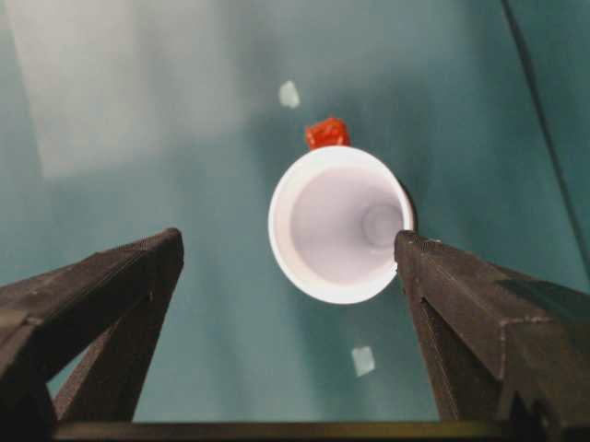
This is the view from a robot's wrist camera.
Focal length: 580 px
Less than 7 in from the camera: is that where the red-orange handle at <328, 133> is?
no
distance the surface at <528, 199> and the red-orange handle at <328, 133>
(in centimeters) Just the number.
14.3
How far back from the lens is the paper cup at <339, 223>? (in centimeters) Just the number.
35.6
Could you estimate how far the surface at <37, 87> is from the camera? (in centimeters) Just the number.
42.0
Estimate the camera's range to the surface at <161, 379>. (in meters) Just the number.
0.399
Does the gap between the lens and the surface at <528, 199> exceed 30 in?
no
